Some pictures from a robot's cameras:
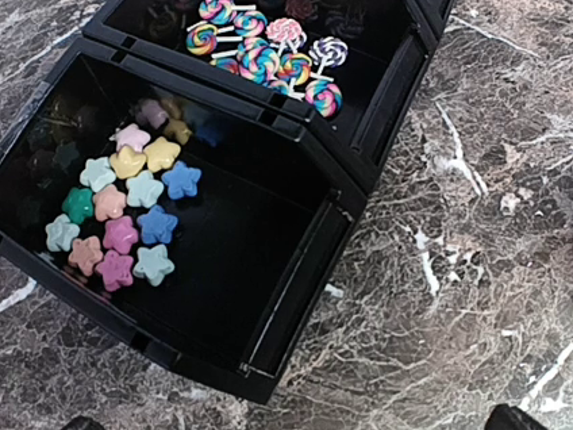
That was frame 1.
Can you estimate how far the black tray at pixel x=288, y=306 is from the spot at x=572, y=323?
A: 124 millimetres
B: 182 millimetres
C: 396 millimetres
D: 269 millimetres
B

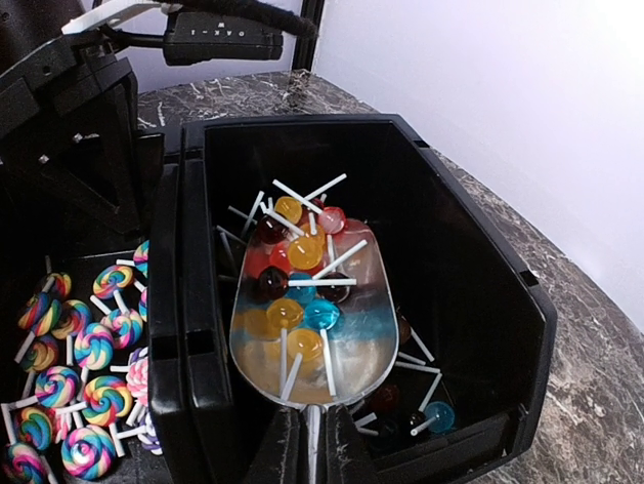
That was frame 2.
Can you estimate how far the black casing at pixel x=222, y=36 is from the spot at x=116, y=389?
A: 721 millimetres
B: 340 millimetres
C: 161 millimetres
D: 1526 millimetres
C

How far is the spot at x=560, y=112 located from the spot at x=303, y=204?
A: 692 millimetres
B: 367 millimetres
B

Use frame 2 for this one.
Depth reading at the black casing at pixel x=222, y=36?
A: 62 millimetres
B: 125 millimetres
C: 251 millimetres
B

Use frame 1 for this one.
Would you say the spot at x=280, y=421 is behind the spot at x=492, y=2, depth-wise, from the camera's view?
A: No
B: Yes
A

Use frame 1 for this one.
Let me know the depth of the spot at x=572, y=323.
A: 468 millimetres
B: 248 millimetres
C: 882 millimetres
B

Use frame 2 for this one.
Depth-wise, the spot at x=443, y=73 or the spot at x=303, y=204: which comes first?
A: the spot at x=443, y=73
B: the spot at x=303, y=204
B

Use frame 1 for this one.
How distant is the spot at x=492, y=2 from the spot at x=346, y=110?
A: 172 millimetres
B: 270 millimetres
A

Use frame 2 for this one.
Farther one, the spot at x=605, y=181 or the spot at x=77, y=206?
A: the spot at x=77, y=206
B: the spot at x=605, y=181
B

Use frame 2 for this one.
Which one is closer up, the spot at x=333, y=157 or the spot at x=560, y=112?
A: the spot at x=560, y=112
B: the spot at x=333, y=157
B

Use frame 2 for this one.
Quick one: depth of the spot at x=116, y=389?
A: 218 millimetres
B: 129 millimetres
B

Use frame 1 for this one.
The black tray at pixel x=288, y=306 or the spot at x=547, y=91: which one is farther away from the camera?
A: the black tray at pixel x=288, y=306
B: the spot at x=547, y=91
B

